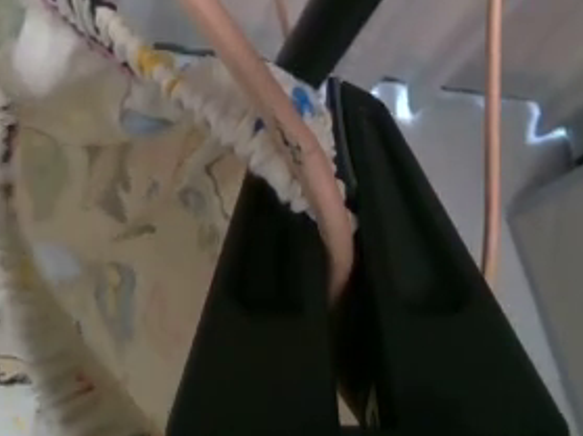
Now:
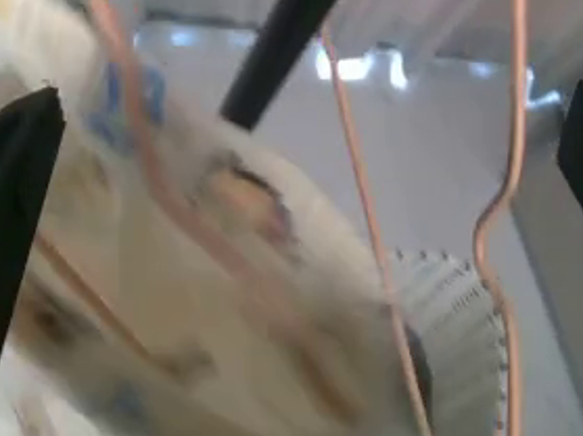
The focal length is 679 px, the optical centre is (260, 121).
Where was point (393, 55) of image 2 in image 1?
[400, 88]
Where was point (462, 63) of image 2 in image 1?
[468, 97]
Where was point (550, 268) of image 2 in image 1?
[555, 308]
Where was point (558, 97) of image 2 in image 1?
[566, 132]
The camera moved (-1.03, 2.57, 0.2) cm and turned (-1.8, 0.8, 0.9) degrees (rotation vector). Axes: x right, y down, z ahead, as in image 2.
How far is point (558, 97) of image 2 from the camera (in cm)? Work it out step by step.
Same point in image 1: (566, 132)
Lens distortion: small
With the camera's turn undone = (566, 132) rotated by (1.8, -0.8, -0.9) degrees = (555, 106)
Shift in y = 106 − 97 = 9 px, too small to triangulate
Depth by eye ≈ 168.1 cm
